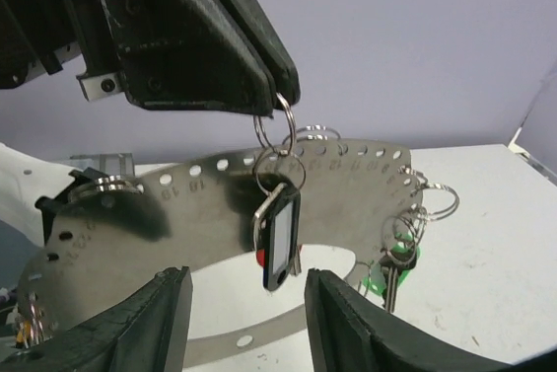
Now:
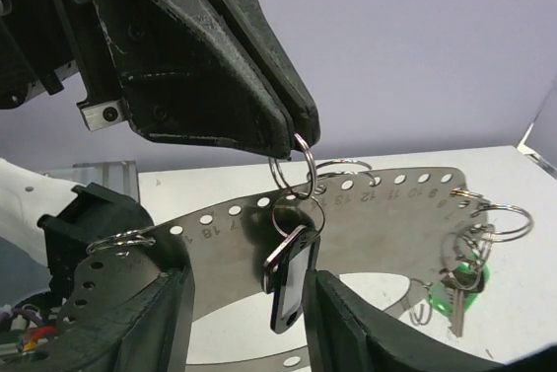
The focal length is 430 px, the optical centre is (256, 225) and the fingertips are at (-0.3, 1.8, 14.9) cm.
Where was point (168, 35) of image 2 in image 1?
[162, 8]
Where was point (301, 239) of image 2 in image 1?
[283, 195]
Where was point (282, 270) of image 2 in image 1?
[269, 227]
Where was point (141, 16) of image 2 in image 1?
out of view
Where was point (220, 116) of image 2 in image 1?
[209, 82]
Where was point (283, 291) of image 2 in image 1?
[272, 248]
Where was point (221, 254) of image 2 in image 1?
[203, 211]
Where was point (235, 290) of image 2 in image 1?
[207, 254]
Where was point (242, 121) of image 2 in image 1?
[228, 84]
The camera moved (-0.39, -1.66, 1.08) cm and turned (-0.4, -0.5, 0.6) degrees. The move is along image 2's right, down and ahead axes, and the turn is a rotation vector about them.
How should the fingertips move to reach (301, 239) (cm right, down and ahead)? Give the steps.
Match in image 1: (283, 195)
Lens distortion: small
Without the rotation = (283, 195) rotated by (0.4, 0.5, -0.6) degrees = (286, 192)
Shift in y = 192 - 239 = -47 px
Pixels from centre = 192 - 225 = -33 px
Depth = (focal length × move down - pixels from centre × move ahead) / shift = (430 × (-1.66) - (-33) × 1.08) / (-47) = (-713.8 - (-35.64)) / (-47) = -678.16 / (-47) = 14.4 cm
Right of the camera = (x - centre x) × depth / focal length = (301 - 256) × 14.4 / 430 = 1.5 cm
Down from the camera = (y - centre y) × depth / focal length = (239 - 225) × 14.4 / 430 = 0.5 cm
Offset = (right, down, depth) - fingertips = (1.5, 0.5, 14.4) - (-0.3, 1.8, 14.9) = (1.8, -1.3, -0.5) cm
Between the fingers? maybe
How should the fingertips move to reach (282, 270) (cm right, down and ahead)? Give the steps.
Match in image 1: (269, 227)
Lens distortion: small
Without the rotation = (269, 227) rotated by (0.4, 0.5, -0.6) degrees = (273, 224)
Shift in y = 224 - 270 = -46 px
Pixels from centre = 224 - 225 = -1 px
Depth = (focal length × move down - pixels from centre × move ahead) / shift = (430 × (-1.66) - (-1) × 1.08) / (-46) = (-713.8 - (-1.08)) / (-46) = -712.72 / (-46) = 15.5 cm
Right of the camera = (x - centre x) × depth / focal length = (282 - 256) × 15.5 / 430 = 0.9 cm
Down from the camera = (y - centre y) × depth / focal length = (270 - 225) × 15.5 / 430 = 1.6 cm
Offset = (right, down, depth) - fingertips = (0.9, 1.6, 15.5) - (-0.3, 1.8, 14.9) = (1.2, -0.2, 0.6) cm
Between the fingers? yes
